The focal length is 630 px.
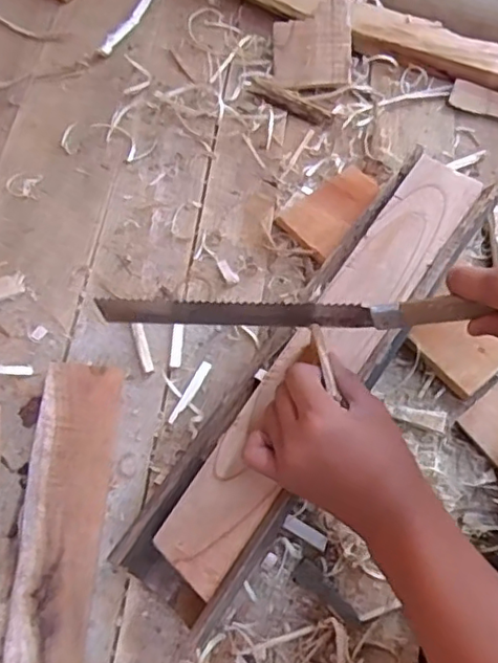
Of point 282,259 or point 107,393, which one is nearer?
point 107,393

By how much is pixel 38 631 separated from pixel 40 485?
0.325ft

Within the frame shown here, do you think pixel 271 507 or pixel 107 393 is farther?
pixel 107 393

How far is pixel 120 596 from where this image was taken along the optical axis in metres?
0.481

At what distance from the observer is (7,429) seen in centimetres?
53.0

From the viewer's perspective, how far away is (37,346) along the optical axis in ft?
1.856

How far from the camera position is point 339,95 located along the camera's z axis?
67.3cm

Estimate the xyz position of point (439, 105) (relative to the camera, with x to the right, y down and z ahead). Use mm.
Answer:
(204, -242, 661)

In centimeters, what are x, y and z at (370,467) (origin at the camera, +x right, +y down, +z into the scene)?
(7.3, 8.2, 37.9)

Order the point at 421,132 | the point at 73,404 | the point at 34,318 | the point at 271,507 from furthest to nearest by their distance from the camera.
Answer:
the point at 421,132 → the point at 34,318 → the point at 73,404 → the point at 271,507

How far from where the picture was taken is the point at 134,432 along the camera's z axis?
20.81 inches

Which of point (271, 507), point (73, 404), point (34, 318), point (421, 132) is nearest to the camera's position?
point (271, 507)

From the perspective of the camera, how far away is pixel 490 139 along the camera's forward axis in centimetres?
64.7

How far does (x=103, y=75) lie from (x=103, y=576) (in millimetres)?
514

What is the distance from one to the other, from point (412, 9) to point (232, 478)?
21.74 inches

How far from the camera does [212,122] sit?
2.178 ft

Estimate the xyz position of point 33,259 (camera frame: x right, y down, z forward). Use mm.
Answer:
(-200, -68, 603)

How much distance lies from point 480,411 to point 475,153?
27.7cm

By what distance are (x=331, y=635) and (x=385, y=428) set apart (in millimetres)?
170

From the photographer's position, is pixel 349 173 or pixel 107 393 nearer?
pixel 107 393

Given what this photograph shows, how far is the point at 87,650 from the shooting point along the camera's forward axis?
46.2 centimetres

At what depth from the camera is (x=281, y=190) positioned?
62.9cm

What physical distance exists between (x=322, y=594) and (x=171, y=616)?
4.41 inches
